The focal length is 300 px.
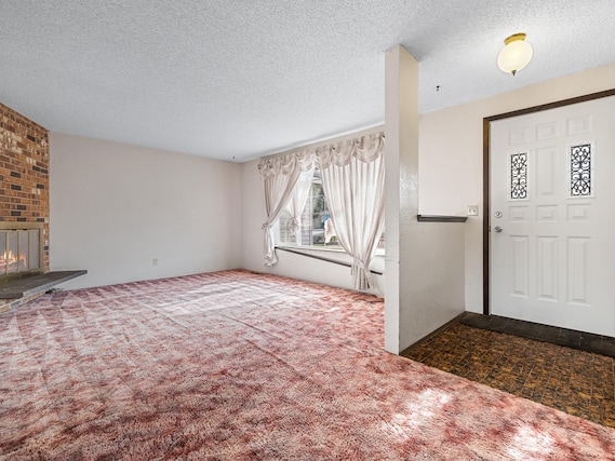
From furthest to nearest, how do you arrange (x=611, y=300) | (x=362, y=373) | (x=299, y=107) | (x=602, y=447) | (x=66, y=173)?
(x=66, y=173)
(x=299, y=107)
(x=611, y=300)
(x=362, y=373)
(x=602, y=447)

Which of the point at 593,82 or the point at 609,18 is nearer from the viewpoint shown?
the point at 609,18

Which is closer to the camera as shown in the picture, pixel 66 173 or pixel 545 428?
pixel 545 428

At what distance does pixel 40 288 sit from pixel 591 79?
228 inches

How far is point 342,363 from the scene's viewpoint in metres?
2.14

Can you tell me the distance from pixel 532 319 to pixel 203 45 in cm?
386

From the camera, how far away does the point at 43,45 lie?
85.4 inches

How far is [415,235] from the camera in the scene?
2471 millimetres

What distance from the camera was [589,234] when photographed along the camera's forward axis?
2706 mm

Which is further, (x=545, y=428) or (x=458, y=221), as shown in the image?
(x=458, y=221)

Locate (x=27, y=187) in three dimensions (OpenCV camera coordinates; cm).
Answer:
(-360, -55, 367)

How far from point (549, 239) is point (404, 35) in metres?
2.30

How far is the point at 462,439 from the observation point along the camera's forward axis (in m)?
1.41

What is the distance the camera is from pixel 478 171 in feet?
10.8

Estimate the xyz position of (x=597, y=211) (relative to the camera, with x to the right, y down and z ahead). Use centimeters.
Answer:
(250, -17, 267)

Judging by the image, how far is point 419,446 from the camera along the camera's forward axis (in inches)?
53.7

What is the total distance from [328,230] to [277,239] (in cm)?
128

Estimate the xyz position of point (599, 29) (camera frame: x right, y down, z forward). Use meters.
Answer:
(2.03, -1.41, 2.16)

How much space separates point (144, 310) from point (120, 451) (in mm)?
2378

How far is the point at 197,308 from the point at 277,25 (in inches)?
118

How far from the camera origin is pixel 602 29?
7.09 feet

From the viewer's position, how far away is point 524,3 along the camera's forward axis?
6.21ft

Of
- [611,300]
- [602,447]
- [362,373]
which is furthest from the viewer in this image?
[611,300]
